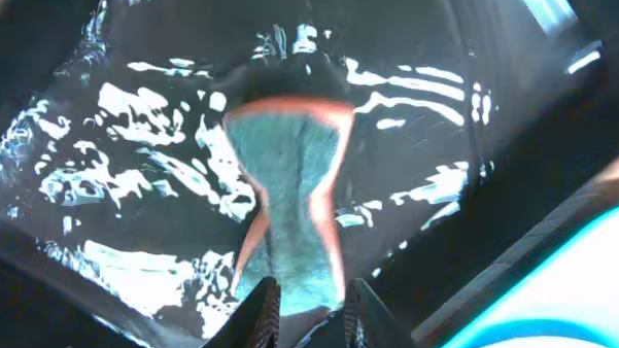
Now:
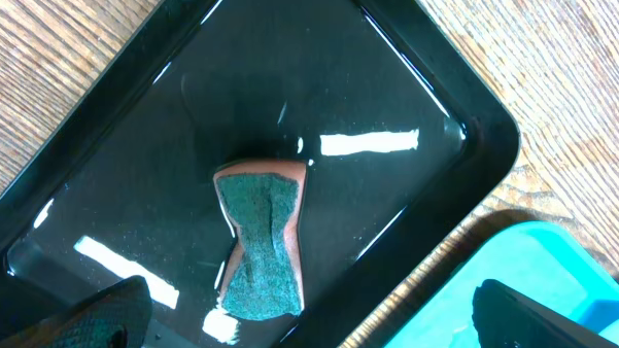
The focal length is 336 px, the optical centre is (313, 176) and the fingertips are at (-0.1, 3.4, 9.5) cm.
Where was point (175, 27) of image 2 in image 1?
out of view
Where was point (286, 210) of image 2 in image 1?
[322, 167]
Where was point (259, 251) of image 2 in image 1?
[284, 225]
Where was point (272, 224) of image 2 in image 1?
[301, 186]
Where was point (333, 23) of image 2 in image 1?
out of view
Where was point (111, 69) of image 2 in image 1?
out of view
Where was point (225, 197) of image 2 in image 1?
[238, 146]
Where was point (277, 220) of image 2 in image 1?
[308, 181]
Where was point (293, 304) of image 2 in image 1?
[328, 294]
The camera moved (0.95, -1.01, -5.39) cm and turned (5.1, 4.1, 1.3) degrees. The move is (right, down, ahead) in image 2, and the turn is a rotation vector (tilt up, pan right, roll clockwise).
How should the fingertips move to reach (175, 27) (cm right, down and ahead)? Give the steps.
Match in image 1: out of view, so can't triangulate
Estimated depth ≈ 17.1 cm
Right of the camera = (x - centre x) · depth / focal length = (175 - 313) · 17.1 / 336 = -7.0 cm
Down from the camera = (y - centre y) · depth / focal length = (27 - 176) · 17.1 / 336 = -7.6 cm
From the fingertips = (right, down, depth) - fingertips = (-7.0, -7.6, 17.1) - (-0.1, 3.4, 9.5) = (-6.9, -11.0, 7.6) cm
Is that point where the fingertips would close? no
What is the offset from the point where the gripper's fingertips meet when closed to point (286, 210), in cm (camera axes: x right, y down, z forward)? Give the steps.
Match in image 1: (322, 167)
Lens distortion: small
Without the rotation = (322, 167) rotated by (-5.1, -4.1, -1.3) degrees = (298, 197)
Shift in y = 197 - 210 = -13 px
Pixels from centre = 197 - 176 = 21 px
Depth = (focal length · move down - pixels from centre · move ahead) / shift = (336 · (-1.01) - 21 · (-5.39)) / (-13) = (-339.36 - (-113.19)) / (-13) = -226.17 / (-13) = 17.4 cm
Right of the camera = (x - centre x) · depth / focal length = (286 - 313) · 17.4 / 336 = -1.4 cm
Down from the camera = (y - centre y) · depth / focal length = (210 - 176) · 17.4 / 336 = 1.8 cm
From the fingertips = (right, down, depth) - fingertips = (-1.4, 1.8, 17.4) - (-0.1, 3.4, 9.5) = (-1.3, -1.6, 7.9) cm
Is that point where the fingertips would close? no
